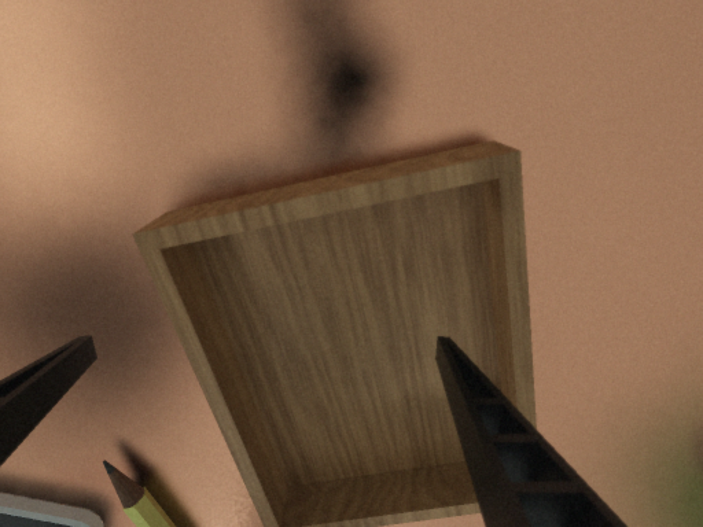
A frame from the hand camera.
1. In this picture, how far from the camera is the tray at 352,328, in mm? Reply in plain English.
The distance from the camera to the tray at 352,328 is 139 mm.
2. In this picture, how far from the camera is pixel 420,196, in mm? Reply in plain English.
Along the camera's viewing axis, pixel 420,196 is 121 mm out.
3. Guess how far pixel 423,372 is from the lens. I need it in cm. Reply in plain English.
In camera coordinates, pixel 423,372 has a depth of 14.5 cm.
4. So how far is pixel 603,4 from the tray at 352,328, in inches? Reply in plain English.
As the crow flies, pixel 603,4 to the tray at 352,328 is 4.5 in.
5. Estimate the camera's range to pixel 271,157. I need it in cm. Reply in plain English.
The distance between the lens and pixel 271,157 is 12.0 cm.
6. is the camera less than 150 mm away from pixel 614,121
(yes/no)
Yes
